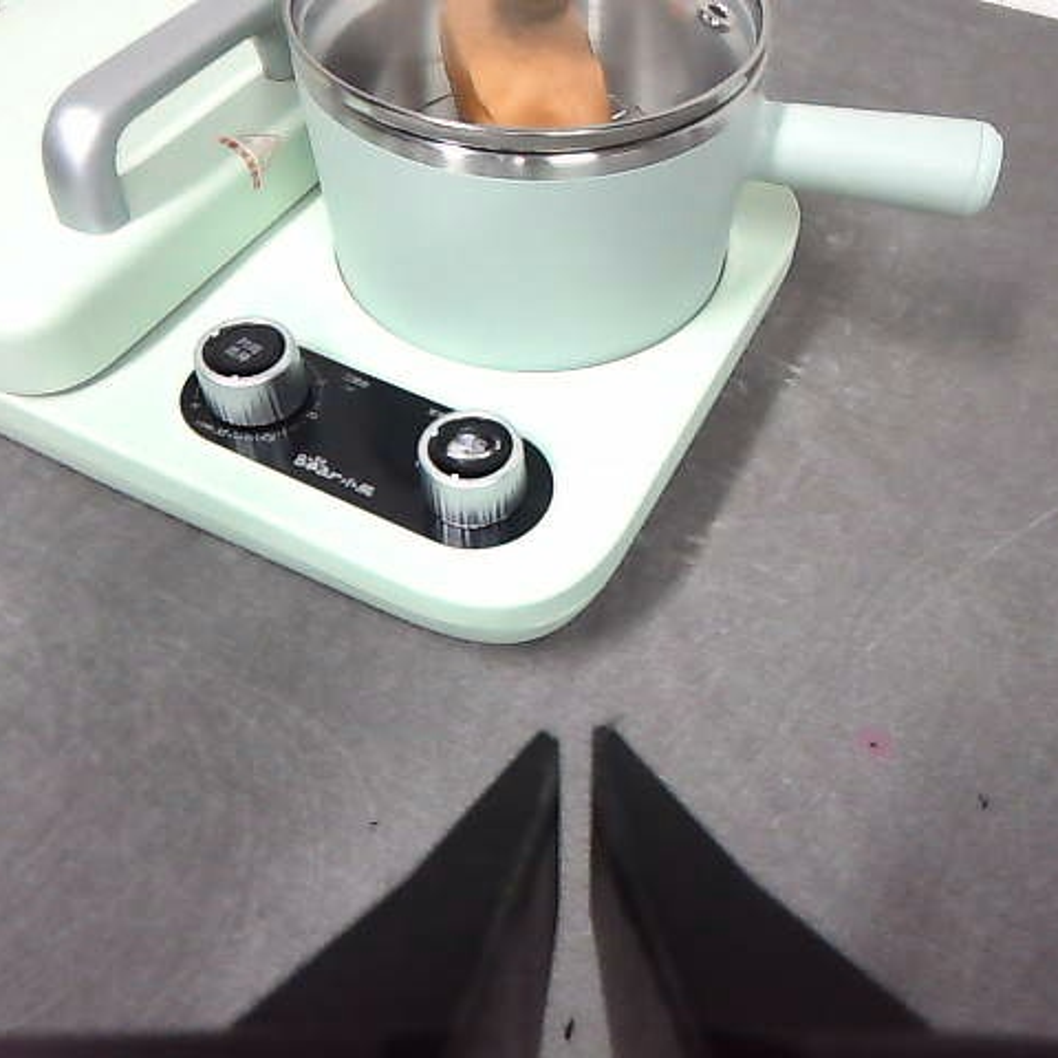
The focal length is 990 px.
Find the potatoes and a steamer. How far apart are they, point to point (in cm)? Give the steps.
Potatoes: at (527, 76), depth ≈ 32.6 cm
Steamer: at (534, 232), depth ≈ 30.6 cm
Gap across the image ≈ 5.7 cm
Depth gap = 32.6 − 30.6 = 2.0 cm
Total distance = √(gap across the image² + depth gap²) = √(5.7² + 2.0²) = 6.0 cm
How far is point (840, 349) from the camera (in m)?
0.447
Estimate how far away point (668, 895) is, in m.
0.082
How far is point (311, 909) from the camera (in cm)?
29.7
